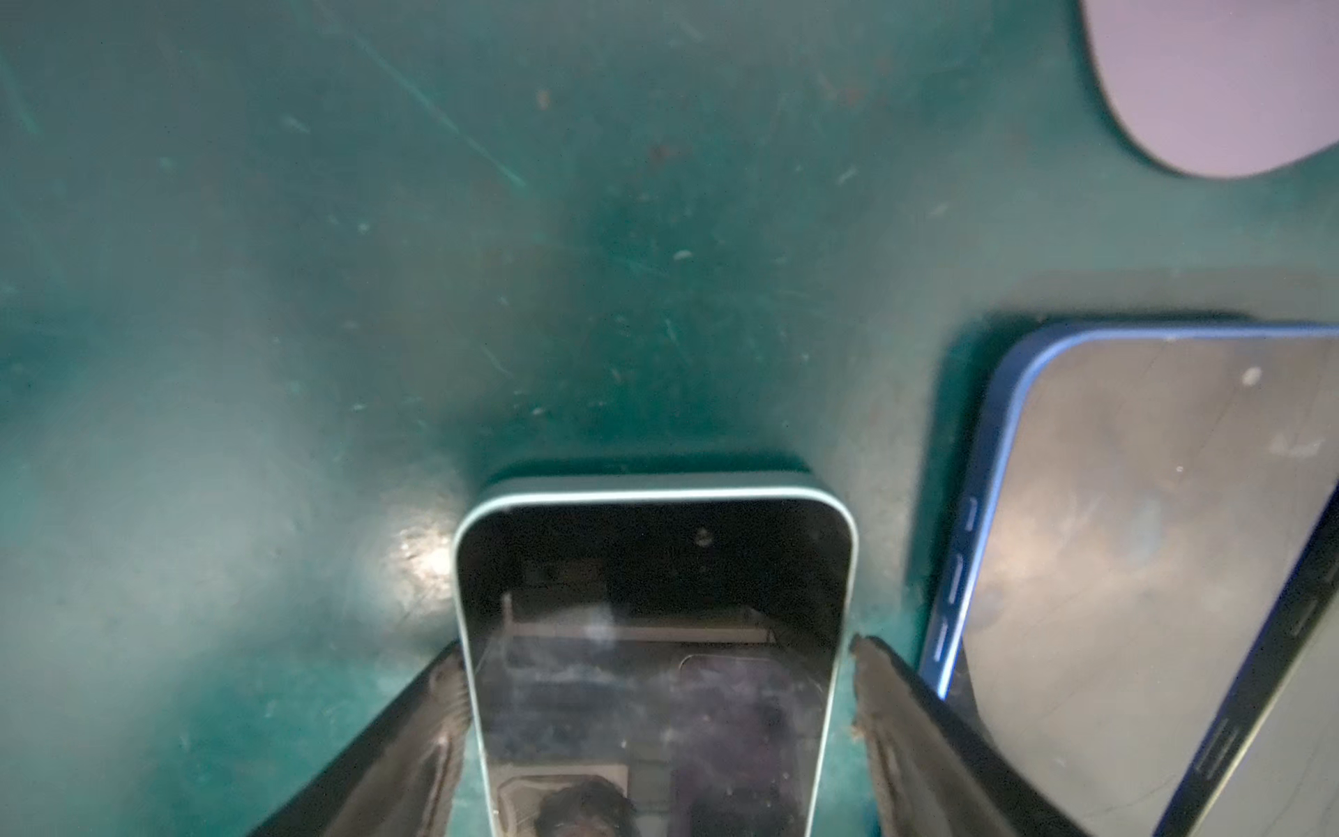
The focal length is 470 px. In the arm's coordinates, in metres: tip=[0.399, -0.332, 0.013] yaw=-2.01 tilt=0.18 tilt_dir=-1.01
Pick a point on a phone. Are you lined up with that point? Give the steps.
Phone: at (653, 600)
Where the gripper would land: (660, 679)
Offset right in the picture ≈ -0.002 m
Offset up in the picture ≈ 0.023 m
Picture right, in the arm's axes = (cos(yaw), sin(yaw)) = (cos(-2.01), sin(-2.01)) = (-0.425, -0.905)
Picture up, in the arm's axes = (-sin(yaw), cos(yaw)) = (0.905, -0.425)
Move = offset right · picture right + offset up · picture up = -0.002 · (-0.425, -0.905) + 0.023 · (0.905, -0.425) = (0.022, -0.008) m
Goal = tip + move = (0.399, -0.332) + (0.022, -0.008) = (0.421, -0.340) m
Length of the move = √(0.022² + (-0.008)²) = 0.023 m
Lined up (within 0.02 m)? 0.023 ≥ 0.02, so no
